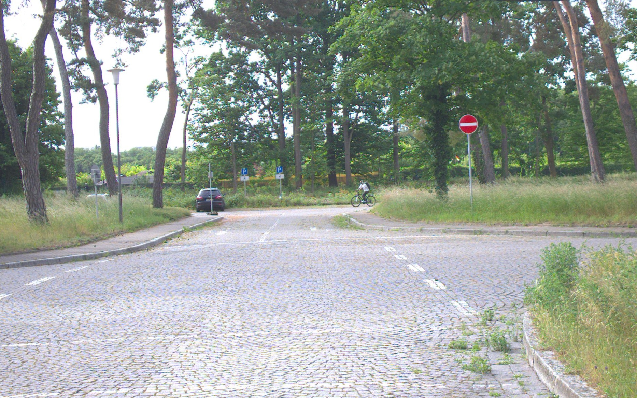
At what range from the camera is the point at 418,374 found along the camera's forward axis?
9071mm

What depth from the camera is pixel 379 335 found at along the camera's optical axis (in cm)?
1138

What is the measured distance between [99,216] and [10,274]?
1403cm

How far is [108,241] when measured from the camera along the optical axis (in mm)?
32543

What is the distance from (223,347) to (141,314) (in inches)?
125

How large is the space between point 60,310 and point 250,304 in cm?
245

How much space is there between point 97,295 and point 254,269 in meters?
4.31

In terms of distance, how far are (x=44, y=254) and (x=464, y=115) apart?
1751cm

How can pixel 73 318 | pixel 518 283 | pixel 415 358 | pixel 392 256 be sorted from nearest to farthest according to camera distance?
pixel 415 358 → pixel 73 318 → pixel 518 283 → pixel 392 256

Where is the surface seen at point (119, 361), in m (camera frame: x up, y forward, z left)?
(-1.40, 10.11, 1.72)

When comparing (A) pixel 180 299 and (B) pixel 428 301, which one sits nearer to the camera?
(B) pixel 428 301

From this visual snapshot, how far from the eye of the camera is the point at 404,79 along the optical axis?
39.2 m

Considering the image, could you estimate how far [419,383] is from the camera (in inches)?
347

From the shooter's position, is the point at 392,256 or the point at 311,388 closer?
the point at 311,388

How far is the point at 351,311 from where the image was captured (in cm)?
1342

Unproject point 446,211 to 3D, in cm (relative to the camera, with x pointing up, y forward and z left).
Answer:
(-42, 3856, -422)

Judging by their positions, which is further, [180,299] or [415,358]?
[180,299]

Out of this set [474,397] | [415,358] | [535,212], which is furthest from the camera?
[535,212]

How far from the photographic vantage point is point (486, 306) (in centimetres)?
1360

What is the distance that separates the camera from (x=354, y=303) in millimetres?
14149

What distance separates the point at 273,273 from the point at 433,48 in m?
21.7

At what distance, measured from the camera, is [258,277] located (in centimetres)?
1847

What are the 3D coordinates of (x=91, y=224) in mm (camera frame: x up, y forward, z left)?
(-736, 34240, 6646)
